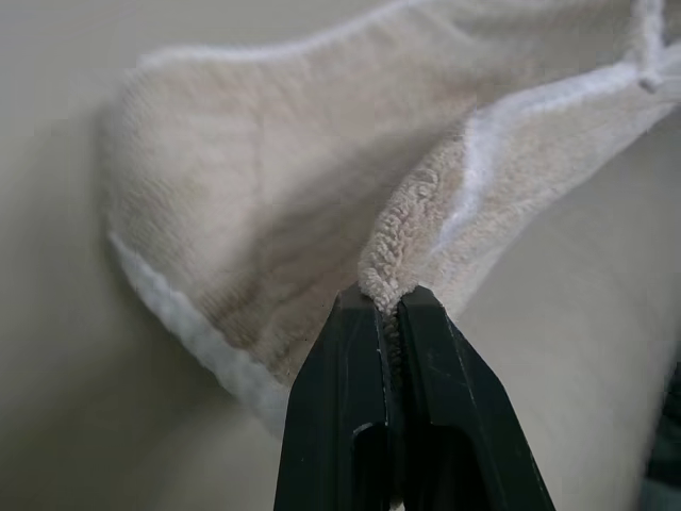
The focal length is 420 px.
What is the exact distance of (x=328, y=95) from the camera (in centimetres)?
19.8

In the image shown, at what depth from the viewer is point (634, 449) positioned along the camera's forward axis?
0.172 meters

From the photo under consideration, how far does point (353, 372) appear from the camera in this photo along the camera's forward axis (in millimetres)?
65

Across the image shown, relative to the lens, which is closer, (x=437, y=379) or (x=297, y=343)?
(x=437, y=379)

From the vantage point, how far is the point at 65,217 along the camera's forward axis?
15.5 cm

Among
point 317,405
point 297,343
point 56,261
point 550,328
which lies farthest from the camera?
point 550,328

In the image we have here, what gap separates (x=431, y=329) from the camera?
73mm

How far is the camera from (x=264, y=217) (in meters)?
0.150

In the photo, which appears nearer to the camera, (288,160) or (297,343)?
(297,343)

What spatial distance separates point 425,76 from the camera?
217 mm

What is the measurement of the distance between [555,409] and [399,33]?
0.202 metres

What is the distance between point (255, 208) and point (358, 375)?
100 millimetres

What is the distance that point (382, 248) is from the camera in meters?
0.086

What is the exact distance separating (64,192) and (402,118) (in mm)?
151

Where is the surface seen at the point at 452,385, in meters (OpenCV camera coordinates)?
(0.017, 0.019, 0.063)

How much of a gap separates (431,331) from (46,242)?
0.146 m

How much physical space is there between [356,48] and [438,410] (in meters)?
0.204

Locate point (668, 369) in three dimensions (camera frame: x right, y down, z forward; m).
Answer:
(0.156, 0.053, 0.196)

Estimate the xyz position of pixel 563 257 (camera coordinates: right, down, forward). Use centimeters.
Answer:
(11.3, -0.1, 21.1)

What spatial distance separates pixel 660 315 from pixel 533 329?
0.272 ft

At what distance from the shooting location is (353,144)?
7.44 inches

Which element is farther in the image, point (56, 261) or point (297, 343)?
point (56, 261)

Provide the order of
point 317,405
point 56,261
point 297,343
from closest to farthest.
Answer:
point 317,405 → point 297,343 → point 56,261
